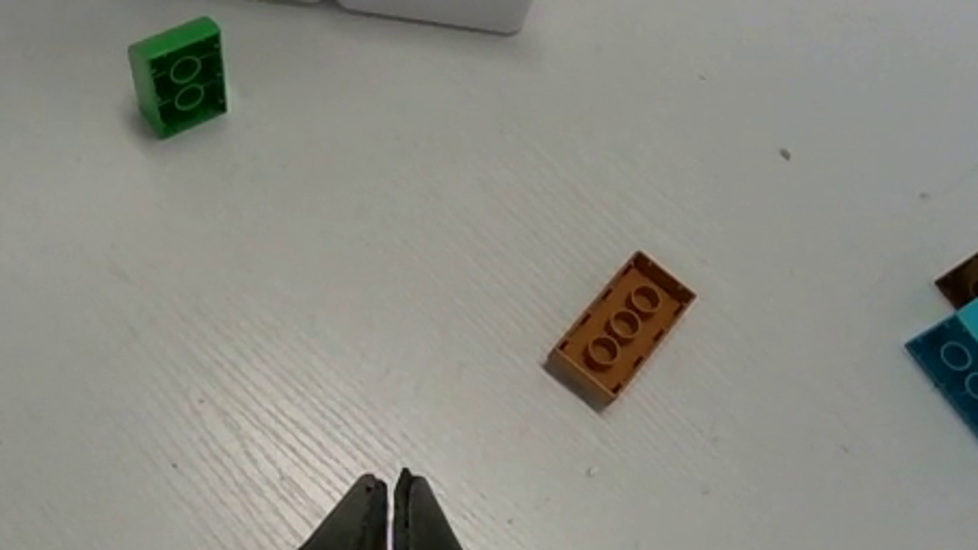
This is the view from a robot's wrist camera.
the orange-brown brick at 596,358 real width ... 1.2 inches
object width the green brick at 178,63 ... 1.4 inches
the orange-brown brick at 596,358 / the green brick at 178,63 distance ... 7.9 inches
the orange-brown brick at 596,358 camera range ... 13.2 inches
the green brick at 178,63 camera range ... 13.0 inches
